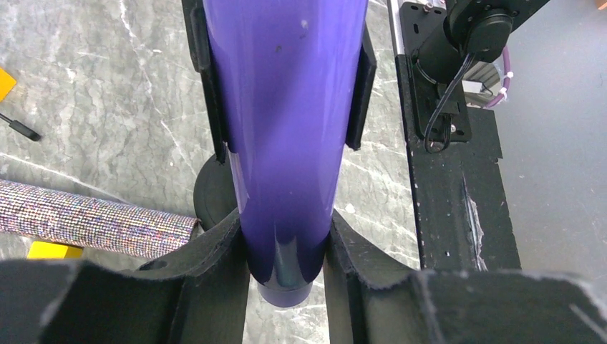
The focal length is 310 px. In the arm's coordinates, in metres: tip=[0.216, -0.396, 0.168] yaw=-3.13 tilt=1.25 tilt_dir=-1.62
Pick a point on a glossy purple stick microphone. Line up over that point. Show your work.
Glossy purple stick microphone: pixel (285, 42)
Where the gripper would land: (290, 210)
Offset right in the picture ~ -0.015 m
Offset up in the picture ~ 0.011 m
Picture right, in the arm's axes = (cos(yaw), sin(yaw)) = (cos(-3.13), sin(-3.13)) = (-1.000, -0.012)
Picture up, in the arm's axes = (-sin(yaw), cos(yaw)) = (0.012, -1.000)
Move = offset right * picture right + offset up * picture up = -0.015 * (-1.000, -0.012) + 0.011 * (0.012, -1.000) = (0.015, -0.011) m
Target = tip + move = (0.216, -0.396) + (0.015, -0.011) = (0.231, -0.407) m
Length of the move = sqrt(0.015**2 + (-0.011)**2) = 0.019 m
Lined up to begin with (within 0.02 m)? 0.019 < 0.02, so yes
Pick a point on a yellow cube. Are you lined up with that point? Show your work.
Yellow cube: pixel (45, 250)
Where the gripper would land: (290, 210)
Offset right in the picture ~ -0.171 m
Offset up in the picture ~ -0.010 m
Picture right, in the arm's axes = (cos(yaw), sin(yaw)) = (cos(-3.13), sin(-3.13)) = (-1.000, -0.012)
Picture up, in the arm's axes = (-sin(yaw), cos(yaw)) = (0.012, -1.000)
Move = offset right * picture right + offset up * picture up = -0.171 * (-1.000, -0.012) + (-0.010) * (0.012, -1.000) = (0.171, 0.012) m
Target = tip + move = (0.216, -0.396) + (0.171, 0.012) = (0.387, -0.384) m
Length of the move = sqrt(0.171**2 + 0.012**2) = 0.171 m
Lined up (within 0.02 m)? 0.171 >= 0.02, so no
